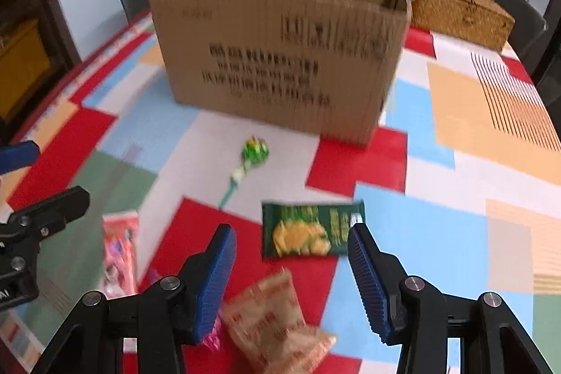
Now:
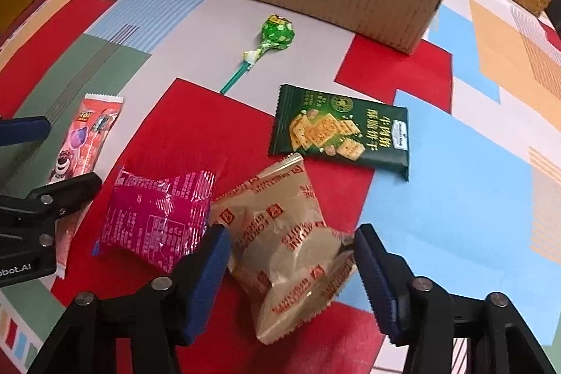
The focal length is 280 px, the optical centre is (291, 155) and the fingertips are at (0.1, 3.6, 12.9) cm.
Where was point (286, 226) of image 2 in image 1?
[277, 326]
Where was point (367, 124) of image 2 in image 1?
[330, 224]
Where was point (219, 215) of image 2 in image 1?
[232, 316]
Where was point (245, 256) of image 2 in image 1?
[249, 344]
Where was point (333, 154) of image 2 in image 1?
[307, 254]
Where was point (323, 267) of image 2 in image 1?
[303, 351]
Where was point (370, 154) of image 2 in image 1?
[335, 248]
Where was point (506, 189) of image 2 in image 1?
[461, 245]
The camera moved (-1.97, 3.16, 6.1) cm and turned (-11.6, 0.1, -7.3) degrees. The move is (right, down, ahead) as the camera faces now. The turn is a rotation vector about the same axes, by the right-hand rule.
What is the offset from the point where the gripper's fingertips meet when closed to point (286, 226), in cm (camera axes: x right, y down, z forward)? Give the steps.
Match in image 1: (277, 326)
Lens distortion: too large to triangulate
Depth by eye: about 11.2 cm
Right of the camera = (x - centre x) * depth / focal length = (286 - 291) * 11.2 / 280 = -0.2 cm
Down from the camera = (y - centre y) * depth / focal length = (226 - 155) * 11.2 / 280 = 2.8 cm
Offset = (right, down, depth) - fingertips = (-0.2, 2.8, 11.2) - (0.1, 3.6, 12.9) = (-0.3, -0.8, -1.7) cm
Between the fingers? maybe
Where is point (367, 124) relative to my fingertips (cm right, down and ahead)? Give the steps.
Match in image 1: (330, 224)
Lens distortion: small
Corrected for the turn = (330, 224) rotated by (11.6, -0.1, 7.3) degrees = (323, 170)
Shift in y = 170 - 124 = 46 px
Pixels from centre = 170 - 155 = 15 px
Depth = (focal length * move down - pixels from centre * move ahead) / shift = (280 * 3.16 - 15 * 6.1) / 46 = (884.8 - 91.5) / 46 = 793.3 / 46 = 17.2 cm
Right of the camera = (x - centre x) * depth / focal length = (367 - 291) * 17.2 / 280 = 4.7 cm
Down from the camera = (y - centre y) * depth / focal length = (124 - 155) * 17.2 / 280 = -1.9 cm
Offset = (right, down, depth) - fingertips = (4.7, -1.9, 17.2) - (0.1, 3.6, 12.9) = (4.6, -5.5, 4.3) cm
Between the fingers? no
